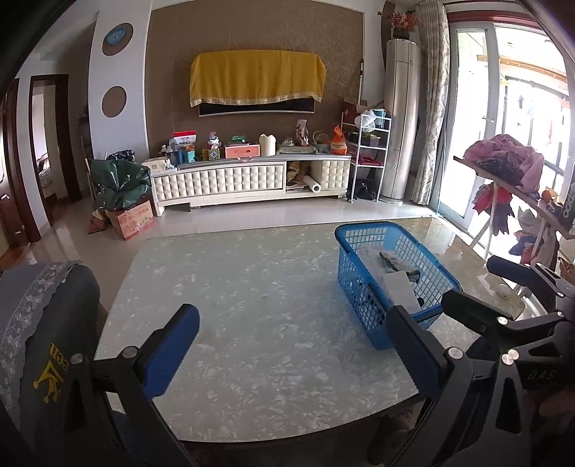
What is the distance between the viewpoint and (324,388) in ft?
0.928

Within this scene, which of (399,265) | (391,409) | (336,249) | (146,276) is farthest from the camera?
(336,249)

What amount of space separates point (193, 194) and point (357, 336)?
5.338ft

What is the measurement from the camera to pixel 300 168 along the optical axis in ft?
6.597

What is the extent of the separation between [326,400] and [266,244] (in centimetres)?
43.4

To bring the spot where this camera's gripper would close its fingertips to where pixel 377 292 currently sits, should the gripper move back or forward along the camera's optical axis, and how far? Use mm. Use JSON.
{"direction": "forward", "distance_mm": 194}

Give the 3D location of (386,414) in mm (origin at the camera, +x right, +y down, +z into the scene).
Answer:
(148, 265, 233)

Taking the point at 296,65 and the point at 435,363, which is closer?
the point at 435,363

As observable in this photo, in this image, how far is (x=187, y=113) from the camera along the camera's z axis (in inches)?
60.40

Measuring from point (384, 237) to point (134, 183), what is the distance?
1.625m

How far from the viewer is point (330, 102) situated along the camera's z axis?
1770mm

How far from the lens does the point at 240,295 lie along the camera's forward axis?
447 millimetres

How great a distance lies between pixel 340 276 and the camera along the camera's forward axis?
48.4cm

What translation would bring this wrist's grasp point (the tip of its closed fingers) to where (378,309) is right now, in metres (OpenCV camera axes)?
(0.144, 0.075, 0.192)

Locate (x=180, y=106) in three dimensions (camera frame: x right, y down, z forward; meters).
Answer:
(-0.952, -1.178, 1.483)

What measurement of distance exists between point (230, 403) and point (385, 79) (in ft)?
8.588

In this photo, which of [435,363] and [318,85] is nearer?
[435,363]

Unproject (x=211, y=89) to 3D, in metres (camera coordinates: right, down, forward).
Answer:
(-0.649, -1.251, 1.423)

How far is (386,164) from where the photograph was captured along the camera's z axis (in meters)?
1.905

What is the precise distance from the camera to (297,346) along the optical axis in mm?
350

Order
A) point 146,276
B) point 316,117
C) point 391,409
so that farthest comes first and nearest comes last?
1. point 316,117
2. point 146,276
3. point 391,409

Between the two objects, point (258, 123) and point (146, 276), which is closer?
point (146, 276)

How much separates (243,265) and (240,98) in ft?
5.349

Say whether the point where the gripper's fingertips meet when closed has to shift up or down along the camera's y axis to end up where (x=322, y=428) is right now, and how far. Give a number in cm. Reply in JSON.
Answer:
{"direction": "down", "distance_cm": 23.2}

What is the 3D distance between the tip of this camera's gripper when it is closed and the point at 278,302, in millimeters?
320

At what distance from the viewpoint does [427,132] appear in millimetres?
1646

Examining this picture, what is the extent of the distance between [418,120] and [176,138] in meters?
2.280
